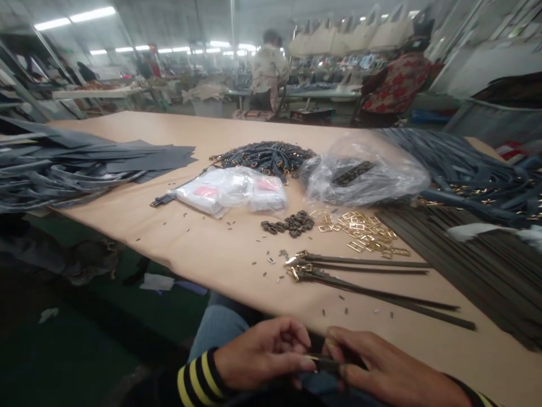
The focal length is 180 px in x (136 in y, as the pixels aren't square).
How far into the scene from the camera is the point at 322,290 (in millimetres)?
327

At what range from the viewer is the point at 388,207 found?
1.733ft

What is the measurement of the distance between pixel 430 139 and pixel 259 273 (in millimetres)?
1051

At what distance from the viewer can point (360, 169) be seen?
58.8 centimetres

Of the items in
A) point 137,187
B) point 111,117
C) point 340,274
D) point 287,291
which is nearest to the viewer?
point 287,291

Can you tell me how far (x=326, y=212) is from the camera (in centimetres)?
48.9

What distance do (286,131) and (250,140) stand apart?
34.5 cm

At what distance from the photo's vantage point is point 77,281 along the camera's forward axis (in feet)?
2.86

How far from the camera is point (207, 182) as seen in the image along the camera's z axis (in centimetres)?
51.6

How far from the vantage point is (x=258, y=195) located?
0.48 metres

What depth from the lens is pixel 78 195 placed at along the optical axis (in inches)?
18.29

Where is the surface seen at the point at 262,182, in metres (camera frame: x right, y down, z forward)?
(-0.026, -0.077, 0.501)

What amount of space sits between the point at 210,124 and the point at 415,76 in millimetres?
2055

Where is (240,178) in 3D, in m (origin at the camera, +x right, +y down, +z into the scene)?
(-0.087, -0.091, 0.495)

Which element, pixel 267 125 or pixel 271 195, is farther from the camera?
pixel 267 125

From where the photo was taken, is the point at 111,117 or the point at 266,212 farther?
the point at 111,117

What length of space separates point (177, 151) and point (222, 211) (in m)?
0.55

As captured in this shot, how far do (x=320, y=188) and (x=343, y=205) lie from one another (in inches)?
3.07

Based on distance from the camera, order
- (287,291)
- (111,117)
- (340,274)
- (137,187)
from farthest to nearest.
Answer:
(111,117) > (137,187) > (340,274) > (287,291)

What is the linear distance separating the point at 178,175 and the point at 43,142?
1.419 ft

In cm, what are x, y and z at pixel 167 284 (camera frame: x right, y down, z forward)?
(-57.9, 60.5, 91.1)

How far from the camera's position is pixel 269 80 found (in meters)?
2.29

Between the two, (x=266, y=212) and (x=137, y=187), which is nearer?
(x=266, y=212)
